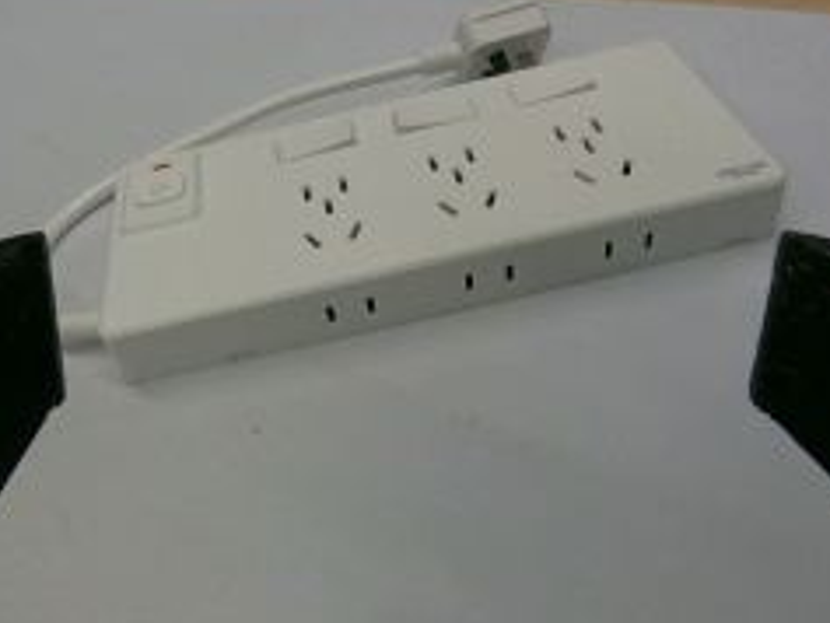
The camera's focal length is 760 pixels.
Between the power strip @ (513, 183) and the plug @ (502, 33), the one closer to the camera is the power strip.
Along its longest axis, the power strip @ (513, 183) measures two hundred nine millimetres.
